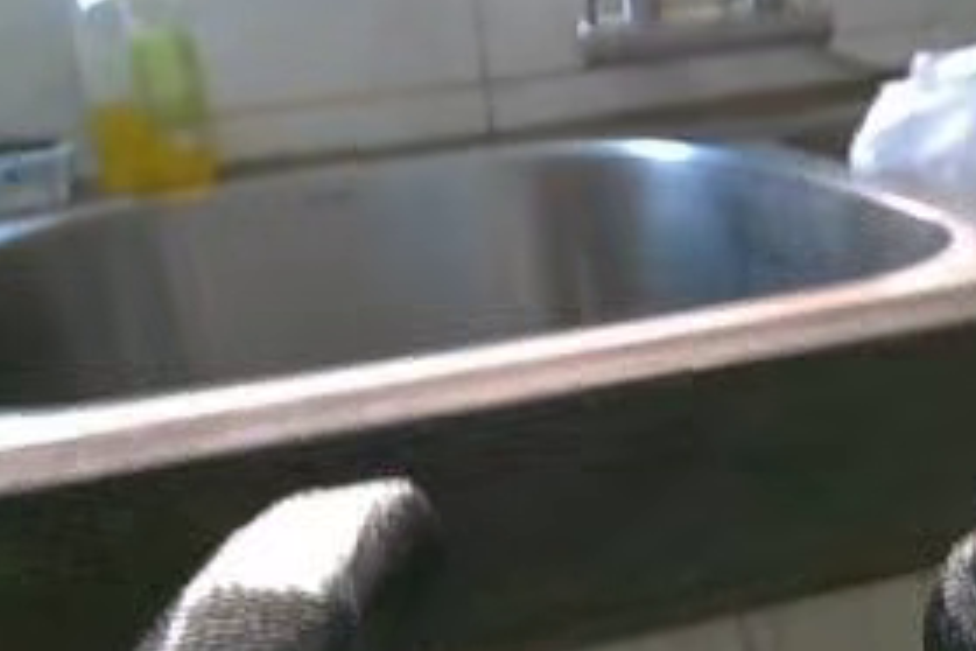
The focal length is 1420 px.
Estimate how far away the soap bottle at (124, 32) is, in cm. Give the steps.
Physical span: about 6.6 cm
Endpoints: (74, 41), (185, 23)
Span in the image = sqrt((185 - 74)^2 + (41 - 23)^2) = 112 px
Depth = focal length * physical span / span in the image = 1420 * 6.6 / 112 = 83.7 cm
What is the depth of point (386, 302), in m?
0.930
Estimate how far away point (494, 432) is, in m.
0.419
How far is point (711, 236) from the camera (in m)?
0.850
